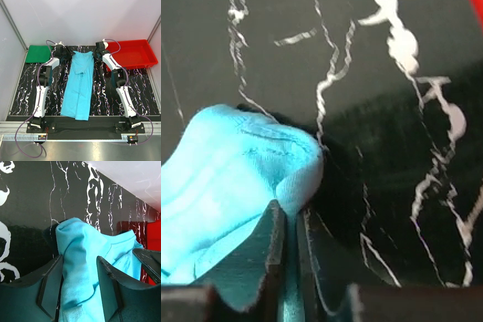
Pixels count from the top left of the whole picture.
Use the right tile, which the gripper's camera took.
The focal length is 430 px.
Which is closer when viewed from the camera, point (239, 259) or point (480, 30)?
point (239, 259)

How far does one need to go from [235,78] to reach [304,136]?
1.51 inches

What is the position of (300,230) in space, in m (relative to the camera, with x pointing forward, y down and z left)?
(0.123, 0.020, 0.006)

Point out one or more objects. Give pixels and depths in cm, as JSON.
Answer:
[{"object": "cyan cloth", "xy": [203, 185], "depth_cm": 16.5}]

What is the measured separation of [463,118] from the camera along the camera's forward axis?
0.128 m

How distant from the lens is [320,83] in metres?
0.146

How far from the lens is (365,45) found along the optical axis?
13.8cm

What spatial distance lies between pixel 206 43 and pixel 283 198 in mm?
73

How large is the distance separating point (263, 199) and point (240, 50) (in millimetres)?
56

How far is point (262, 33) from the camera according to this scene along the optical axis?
0.155m

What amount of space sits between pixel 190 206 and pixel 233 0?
8.1 centimetres

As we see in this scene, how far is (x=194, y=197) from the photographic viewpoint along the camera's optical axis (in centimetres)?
16.9

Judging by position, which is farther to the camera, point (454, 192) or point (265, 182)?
point (265, 182)

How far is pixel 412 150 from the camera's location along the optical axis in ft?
0.443

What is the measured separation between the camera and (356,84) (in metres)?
0.141

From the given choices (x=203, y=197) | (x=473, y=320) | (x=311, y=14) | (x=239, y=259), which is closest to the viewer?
(x=473, y=320)

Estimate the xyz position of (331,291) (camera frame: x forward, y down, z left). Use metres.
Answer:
(0.078, 0.023, -0.002)

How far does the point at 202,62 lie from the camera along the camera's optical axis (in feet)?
0.553
